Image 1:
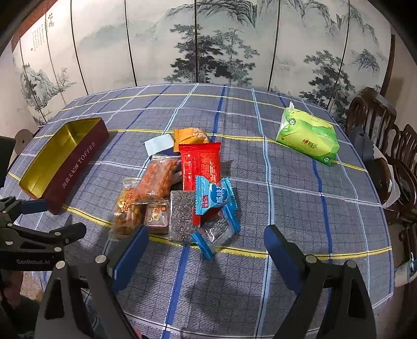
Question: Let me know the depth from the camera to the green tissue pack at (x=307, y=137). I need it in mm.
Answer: 255

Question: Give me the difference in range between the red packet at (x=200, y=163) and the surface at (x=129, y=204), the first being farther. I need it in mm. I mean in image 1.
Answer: 31

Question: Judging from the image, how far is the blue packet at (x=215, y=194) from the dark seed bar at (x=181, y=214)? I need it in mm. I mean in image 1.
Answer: 43

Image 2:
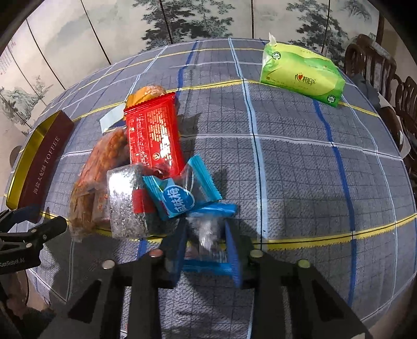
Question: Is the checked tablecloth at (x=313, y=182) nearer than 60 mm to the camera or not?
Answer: No

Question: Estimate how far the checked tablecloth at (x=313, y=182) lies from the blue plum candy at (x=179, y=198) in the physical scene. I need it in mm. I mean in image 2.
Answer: 126

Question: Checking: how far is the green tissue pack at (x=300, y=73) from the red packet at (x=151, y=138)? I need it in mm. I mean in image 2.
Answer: 216

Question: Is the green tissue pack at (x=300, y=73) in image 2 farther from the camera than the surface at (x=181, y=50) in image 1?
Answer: No

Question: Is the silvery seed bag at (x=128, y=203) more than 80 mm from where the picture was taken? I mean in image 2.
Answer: Yes

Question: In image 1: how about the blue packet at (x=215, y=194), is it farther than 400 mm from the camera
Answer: No

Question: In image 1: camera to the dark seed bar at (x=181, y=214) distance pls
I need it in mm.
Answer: 172

